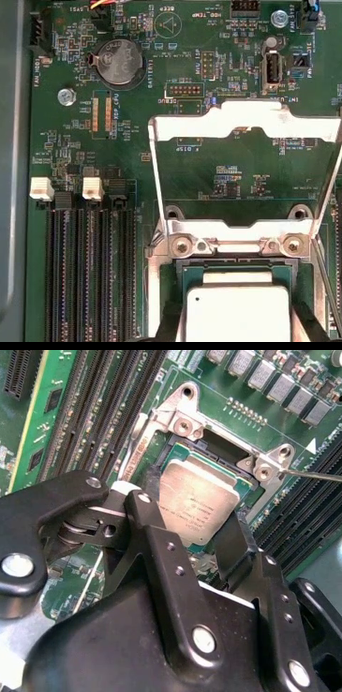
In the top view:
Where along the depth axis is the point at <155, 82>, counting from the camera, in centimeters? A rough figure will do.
17 centimeters

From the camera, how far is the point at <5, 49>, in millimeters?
157 millimeters

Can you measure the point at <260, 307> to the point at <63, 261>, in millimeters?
84 millimeters

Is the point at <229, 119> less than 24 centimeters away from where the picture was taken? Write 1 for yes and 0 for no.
1

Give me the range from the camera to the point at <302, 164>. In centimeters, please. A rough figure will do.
16 centimeters

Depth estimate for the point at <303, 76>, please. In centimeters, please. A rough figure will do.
16 centimeters

